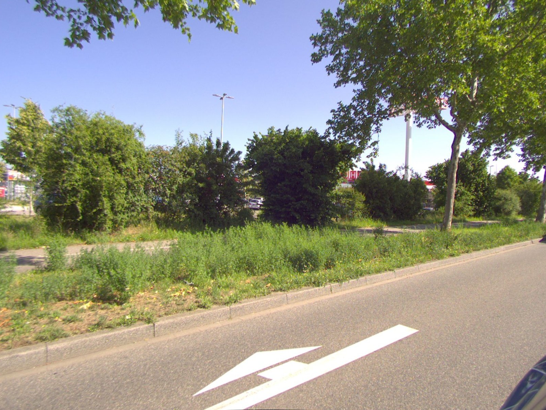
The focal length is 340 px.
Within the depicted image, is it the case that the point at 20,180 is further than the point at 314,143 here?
No

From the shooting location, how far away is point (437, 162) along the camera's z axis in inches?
1378

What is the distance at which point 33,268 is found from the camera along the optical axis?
674 cm

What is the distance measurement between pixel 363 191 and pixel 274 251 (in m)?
17.5

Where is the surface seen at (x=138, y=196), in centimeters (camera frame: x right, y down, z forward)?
(-484, -30, 1217)

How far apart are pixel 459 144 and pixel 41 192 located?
49.4ft

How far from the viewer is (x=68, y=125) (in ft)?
35.2

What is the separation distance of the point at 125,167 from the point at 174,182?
10.5ft

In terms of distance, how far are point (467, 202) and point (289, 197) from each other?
23892 millimetres

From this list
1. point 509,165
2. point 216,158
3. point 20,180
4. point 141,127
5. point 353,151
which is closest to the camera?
point 20,180

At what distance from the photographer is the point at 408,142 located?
205ft

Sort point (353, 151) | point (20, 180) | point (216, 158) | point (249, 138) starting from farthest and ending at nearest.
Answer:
point (249, 138)
point (353, 151)
point (216, 158)
point (20, 180)

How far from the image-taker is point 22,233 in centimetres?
998

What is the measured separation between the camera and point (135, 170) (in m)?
10.5

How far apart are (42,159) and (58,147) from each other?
2.87ft

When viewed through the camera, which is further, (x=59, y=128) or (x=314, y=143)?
(x=314, y=143)

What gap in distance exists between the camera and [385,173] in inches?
952

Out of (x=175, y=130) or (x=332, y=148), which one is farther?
(x=332, y=148)

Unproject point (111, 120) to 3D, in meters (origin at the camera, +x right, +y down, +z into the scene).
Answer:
(-5.71, -2.90, 11.95)

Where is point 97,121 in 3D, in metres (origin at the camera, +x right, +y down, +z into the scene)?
(-5.46, -2.50, 10.48)

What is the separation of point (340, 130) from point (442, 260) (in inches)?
332

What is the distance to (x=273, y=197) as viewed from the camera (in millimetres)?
16814

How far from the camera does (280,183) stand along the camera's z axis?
1612 centimetres
